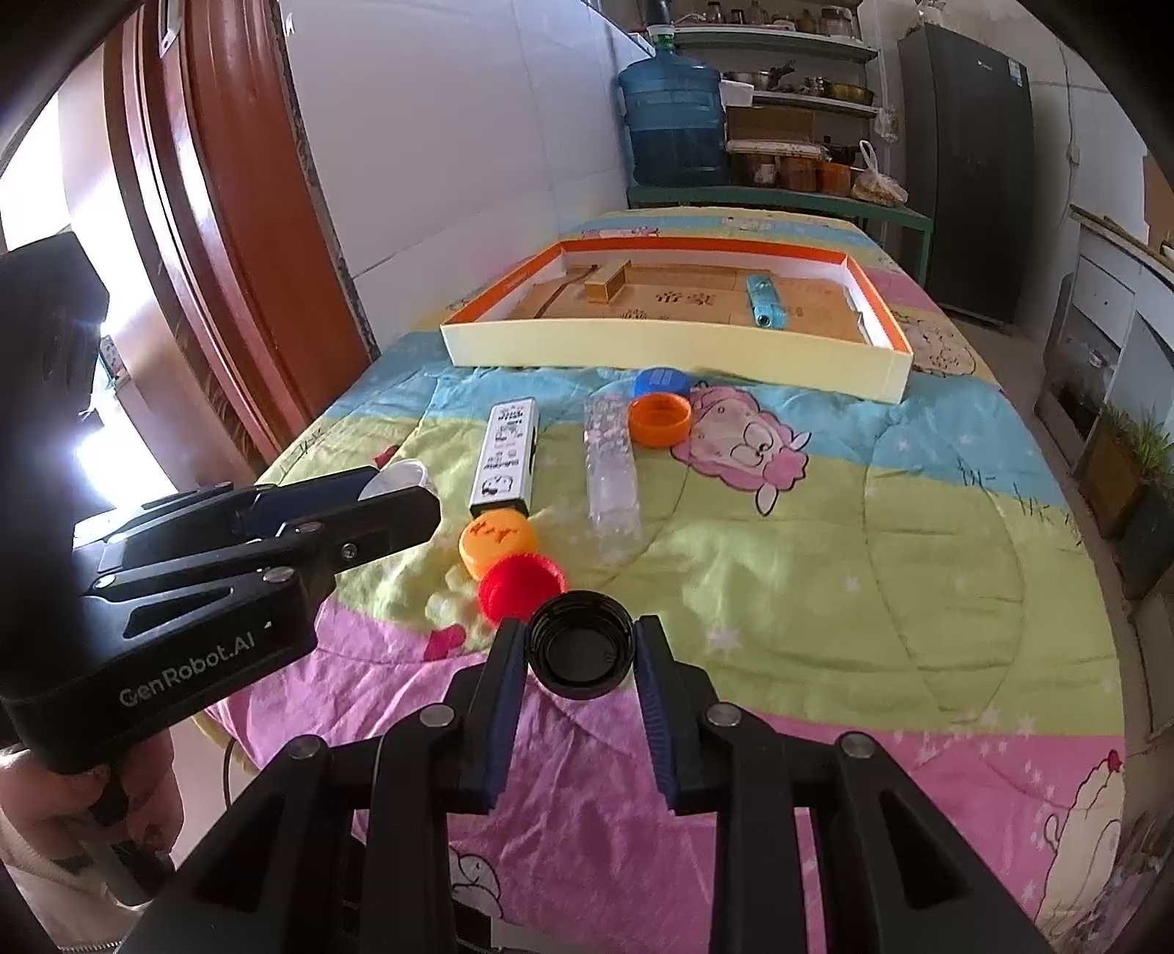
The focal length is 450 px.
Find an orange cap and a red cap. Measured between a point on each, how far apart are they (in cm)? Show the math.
Orange cap: pixel (499, 534), depth ≈ 17.1 cm
Red cap: pixel (519, 581), depth ≈ 15.9 cm
Gap in the image plane ≈ 1.9 cm
Depth gap = 17.1 − 15.9 = 1.2 cm
Straight-line distance = √(gap in the image plane² + depth gap²) = √(1.9² + 1.2²) = 2.2 cm
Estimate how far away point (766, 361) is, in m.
0.226
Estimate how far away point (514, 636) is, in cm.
10.9
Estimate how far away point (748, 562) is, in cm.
15.7
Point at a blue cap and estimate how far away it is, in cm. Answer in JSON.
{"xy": [654, 379], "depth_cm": 22.9}
